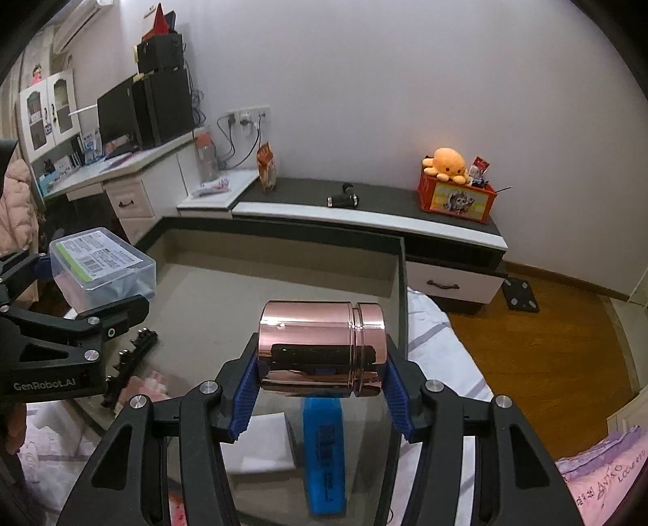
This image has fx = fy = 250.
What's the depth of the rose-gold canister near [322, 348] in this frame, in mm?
Roughly 94mm.

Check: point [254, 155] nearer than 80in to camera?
Yes.

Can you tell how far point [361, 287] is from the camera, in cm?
Roughly 24.3cm.

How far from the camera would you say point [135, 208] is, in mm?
Roughly 841mm.

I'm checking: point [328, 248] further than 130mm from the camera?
Yes.

